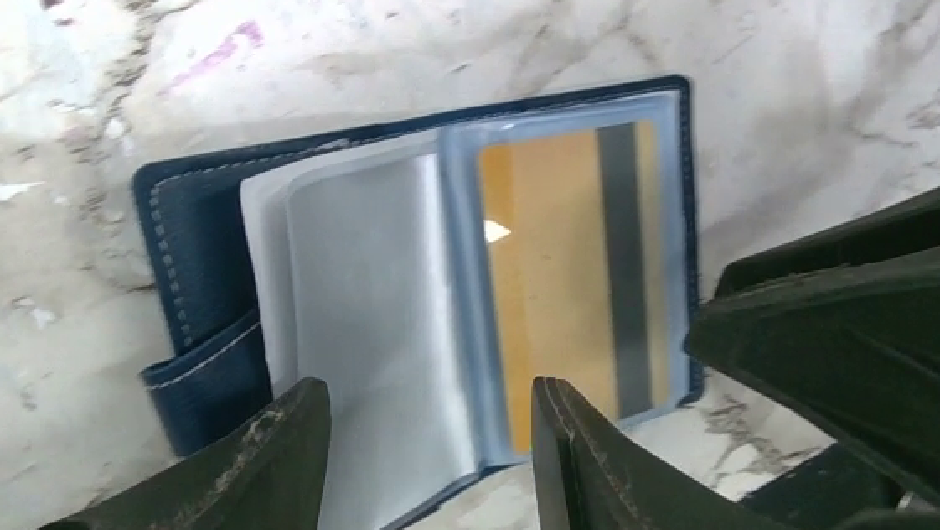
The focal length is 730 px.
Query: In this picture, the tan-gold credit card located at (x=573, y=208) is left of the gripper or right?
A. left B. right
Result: B
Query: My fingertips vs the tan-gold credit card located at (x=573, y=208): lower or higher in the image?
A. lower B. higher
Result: A
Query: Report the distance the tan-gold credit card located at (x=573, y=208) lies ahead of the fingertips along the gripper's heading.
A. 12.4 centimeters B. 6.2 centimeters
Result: B
